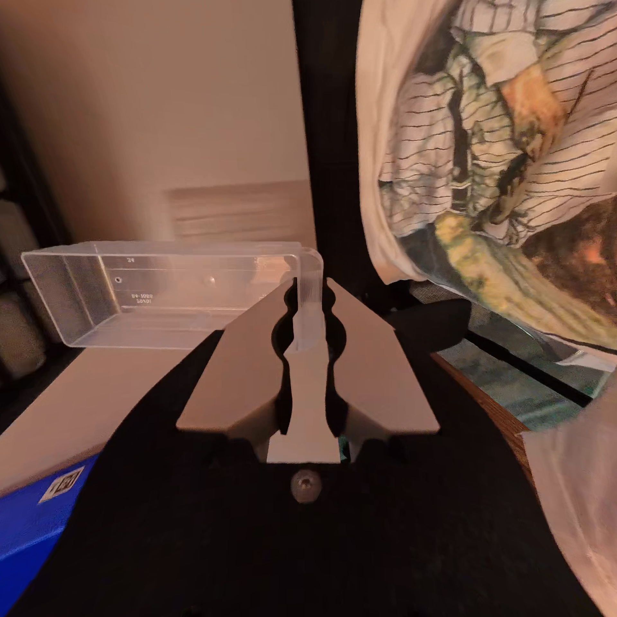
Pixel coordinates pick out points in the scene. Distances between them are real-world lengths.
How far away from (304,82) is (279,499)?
1.140 feet

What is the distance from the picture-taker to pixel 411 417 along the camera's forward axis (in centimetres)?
6.7

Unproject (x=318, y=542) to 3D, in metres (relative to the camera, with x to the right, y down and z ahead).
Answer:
(0.002, 0.039, 0.043)

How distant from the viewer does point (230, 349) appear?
0.09m

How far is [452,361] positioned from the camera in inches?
61.51

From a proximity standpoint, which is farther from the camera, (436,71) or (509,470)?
(436,71)

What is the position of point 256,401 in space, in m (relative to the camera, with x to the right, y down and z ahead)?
(-0.014, 0.025, 0.070)

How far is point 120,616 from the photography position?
1.44 inches

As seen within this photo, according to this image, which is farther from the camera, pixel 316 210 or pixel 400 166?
pixel 316 210

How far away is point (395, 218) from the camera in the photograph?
0.32 metres

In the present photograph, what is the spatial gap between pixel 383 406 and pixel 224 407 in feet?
0.14

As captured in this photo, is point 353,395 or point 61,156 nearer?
point 353,395

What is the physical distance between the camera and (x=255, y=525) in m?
0.04

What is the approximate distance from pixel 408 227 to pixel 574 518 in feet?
1.00

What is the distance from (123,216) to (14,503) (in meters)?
0.38

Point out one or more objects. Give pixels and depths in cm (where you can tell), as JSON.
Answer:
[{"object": "pale table", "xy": [83, 384], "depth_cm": 30.1}, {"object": "clear plastic drawer", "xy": [150, 293]}]

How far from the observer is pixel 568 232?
17.9 centimetres

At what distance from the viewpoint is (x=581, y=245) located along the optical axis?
173mm
